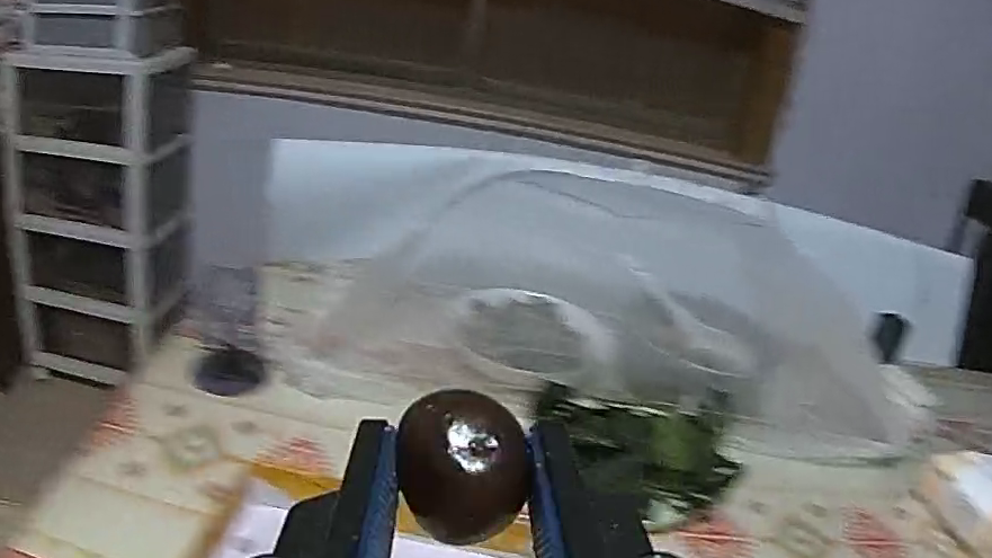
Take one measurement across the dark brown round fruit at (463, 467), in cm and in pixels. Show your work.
Real size ≈ 2.7 cm
Opposite edges: (463, 390), (463, 546)
Apparent size = 546 - 390 = 156 px
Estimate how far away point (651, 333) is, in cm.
71.6
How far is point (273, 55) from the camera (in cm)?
168.9
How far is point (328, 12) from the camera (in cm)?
164.5
